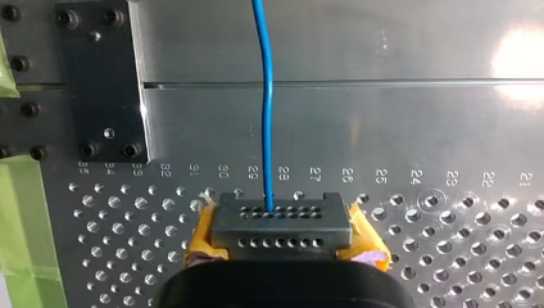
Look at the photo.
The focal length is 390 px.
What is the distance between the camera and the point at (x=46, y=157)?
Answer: Roughly 0.271 m.
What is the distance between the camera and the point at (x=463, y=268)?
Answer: Roughly 0.243 m.
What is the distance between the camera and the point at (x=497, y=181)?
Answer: Roughly 0.225 m.
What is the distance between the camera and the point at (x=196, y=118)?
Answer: Roughly 0.244 m.
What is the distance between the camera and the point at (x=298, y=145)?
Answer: Roughly 0.239 m.
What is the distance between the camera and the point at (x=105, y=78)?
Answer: Roughly 0.243 m.
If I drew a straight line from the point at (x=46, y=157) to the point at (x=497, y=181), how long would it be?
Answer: Roughly 0.292 m.
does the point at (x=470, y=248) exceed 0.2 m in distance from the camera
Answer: Yes.
